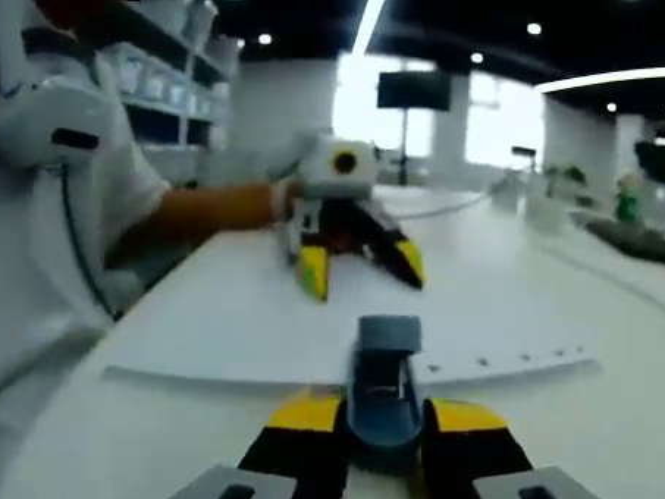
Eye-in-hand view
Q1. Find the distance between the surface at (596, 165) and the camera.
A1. About 3.85 m.

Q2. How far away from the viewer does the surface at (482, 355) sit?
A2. About 0.16 m.

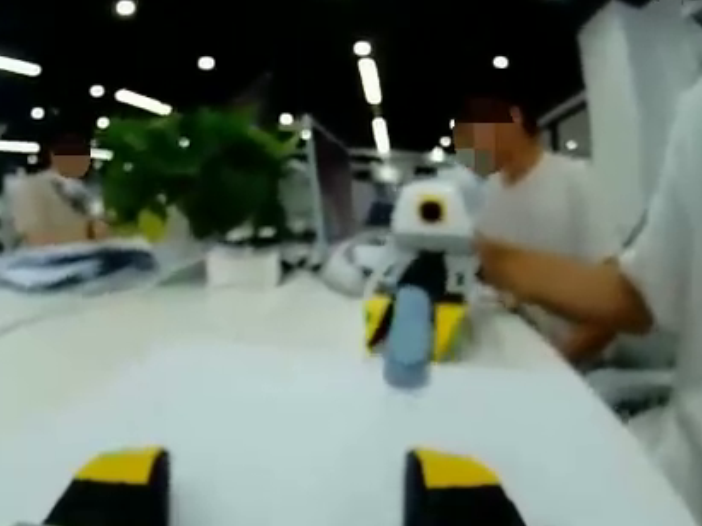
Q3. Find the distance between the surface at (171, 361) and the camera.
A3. About 0.23 m.

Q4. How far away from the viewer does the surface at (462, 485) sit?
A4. About 0.08 m.

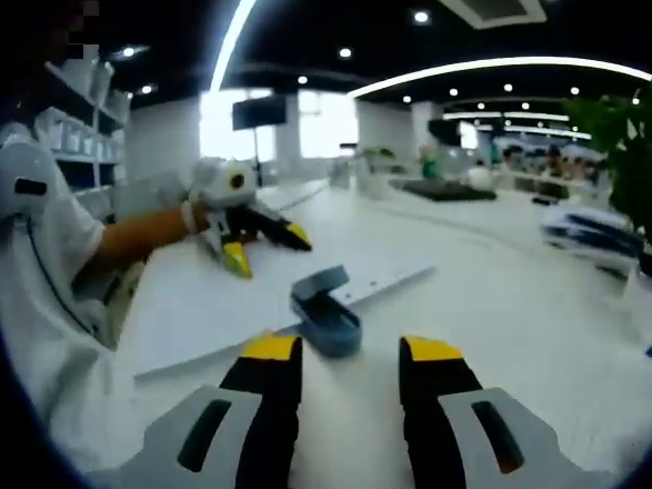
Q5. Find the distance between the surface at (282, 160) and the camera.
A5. About 4.28 m.

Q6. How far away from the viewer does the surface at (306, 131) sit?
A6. About 4.42 m.

